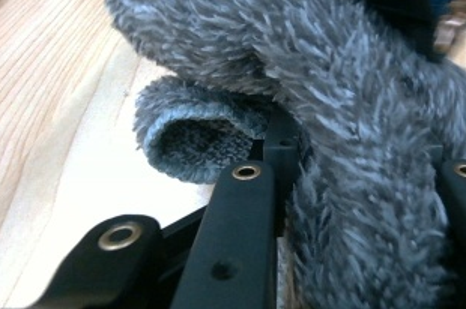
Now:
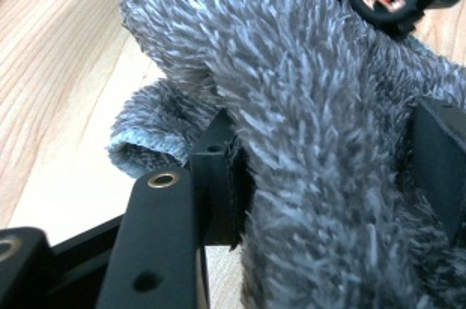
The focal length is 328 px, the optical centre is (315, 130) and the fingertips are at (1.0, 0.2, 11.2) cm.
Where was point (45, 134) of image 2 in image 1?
[30, 153]
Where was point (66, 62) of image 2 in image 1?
[48, 85]
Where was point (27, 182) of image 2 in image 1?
[13, 199]
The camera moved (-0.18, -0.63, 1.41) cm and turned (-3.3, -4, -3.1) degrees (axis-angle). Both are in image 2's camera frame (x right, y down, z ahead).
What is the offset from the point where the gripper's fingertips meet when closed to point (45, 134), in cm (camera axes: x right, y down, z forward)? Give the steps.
Match in image 1: (30, 153)
Lens distortion: small
Corrected for the turn = (30, 153) rotated by (3.3, 4, 3.1) degrees = (68, 119)
Disparity in x = 68 - 45 = 23 px
Pixels from centre = 68 - 315 = -247 px
Depth = (focal length * move right - pixels from centre * move ahead) / disparity = (328 * (-0.18) - (-247) * 1.41) / 23 = (-59.04 - (-348.27)) / 23 = 289.23 / 23 = 12.6 cm
Right of the camera = (x - centre x) * depth / focal length = (45 - 315) * 12.6 / 328 = -10.4 cm
Down from the camera = (y - centre y) * depth / focal length = (134 - 130) * 12.6 / 328 = 0.2 cm
From the fingertips = (right, down, depth) - fingertips = (-10.4, 0.2, 12.6) - (1.0, 0.2, 11.2) = (-11.4, 0.0, 1.4) cm
Between the fingers? no
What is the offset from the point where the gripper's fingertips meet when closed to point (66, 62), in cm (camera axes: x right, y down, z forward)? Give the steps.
Match in image 1: (48, 85)
Lens distortion: small
Corrected for the turn = (48, 85) rotated by (3.3, 4, 3.1) degrees = (85, 55)
Disparity in x = 85 - 66 = 19 px
Pixels from centre = 85 - 315 = -230 px
Depth = (focal length * move right - pixels from centre * move ahead) / disparity = (328 * (-0.18) - (-230) * 1.41) / 19 = (-59.04 - (-324.3)) / 19 = 265.26 / 19 = 14.0 cm
Right of the camera ≈ -10.8 cm
Down from the camera ≈ -3.0 cm
From the fingertips = (right, down, depth) - fingertips = (-10.8, -3.0, 14.0) - (1.0, 0.2, 11.2) = (-11.8, -3.2, 2.8) cm
Between the fingers? no
